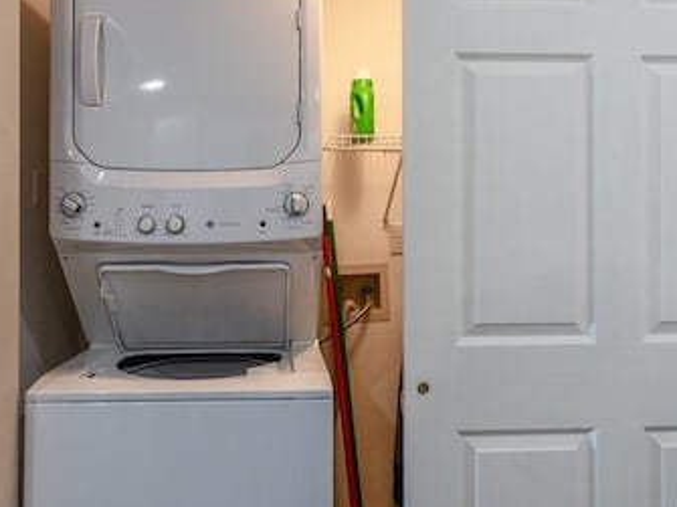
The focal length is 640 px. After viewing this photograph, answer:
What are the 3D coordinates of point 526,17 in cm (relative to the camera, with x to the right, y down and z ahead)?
(42, -53, 145)

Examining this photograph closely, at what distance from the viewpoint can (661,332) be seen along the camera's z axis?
151 centimetres

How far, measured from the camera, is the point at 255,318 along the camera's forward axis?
1871mm

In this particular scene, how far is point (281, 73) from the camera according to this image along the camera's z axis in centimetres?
163

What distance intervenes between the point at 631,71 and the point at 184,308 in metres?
1.28

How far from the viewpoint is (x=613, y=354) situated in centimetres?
150

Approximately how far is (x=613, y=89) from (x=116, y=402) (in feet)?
4.37

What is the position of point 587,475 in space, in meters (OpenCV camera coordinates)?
(0.56, 0.50, 1.52)

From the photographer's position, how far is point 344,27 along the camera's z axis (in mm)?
2445

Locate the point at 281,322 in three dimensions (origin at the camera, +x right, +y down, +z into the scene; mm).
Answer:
(-168, 199, 1896)

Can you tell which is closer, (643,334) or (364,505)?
(643,334)

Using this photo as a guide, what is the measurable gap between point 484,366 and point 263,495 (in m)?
0.58

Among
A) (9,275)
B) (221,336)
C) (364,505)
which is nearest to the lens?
(9,275)

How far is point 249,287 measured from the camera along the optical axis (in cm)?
178

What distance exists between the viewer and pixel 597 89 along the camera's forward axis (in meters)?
1.46

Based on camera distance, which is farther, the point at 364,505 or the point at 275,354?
the point at 364,505

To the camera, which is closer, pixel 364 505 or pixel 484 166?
pixel 484 166

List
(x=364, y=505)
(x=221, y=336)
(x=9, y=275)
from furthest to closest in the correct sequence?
1. (x=364, y=505)
2. (x=221, y=336)
3. (x=9, y=275)

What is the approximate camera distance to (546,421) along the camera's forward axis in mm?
1497

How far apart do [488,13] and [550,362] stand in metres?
0.80

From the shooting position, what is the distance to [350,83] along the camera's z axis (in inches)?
96.0

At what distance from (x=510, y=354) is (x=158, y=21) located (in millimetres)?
1173

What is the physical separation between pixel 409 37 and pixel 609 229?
624 millimetres
